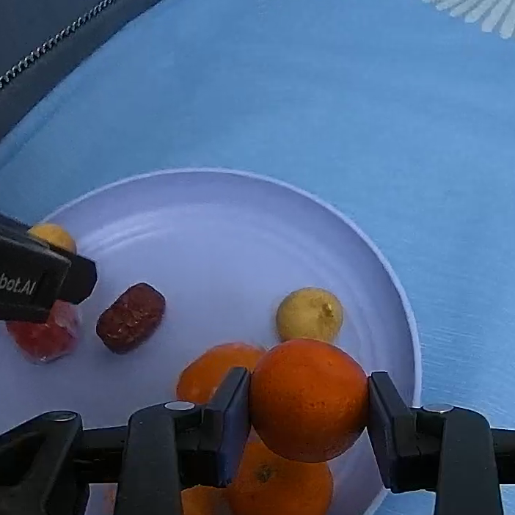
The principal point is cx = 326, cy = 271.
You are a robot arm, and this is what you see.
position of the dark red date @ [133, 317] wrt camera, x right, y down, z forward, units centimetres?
(-7.7, 2.7, 22.5)
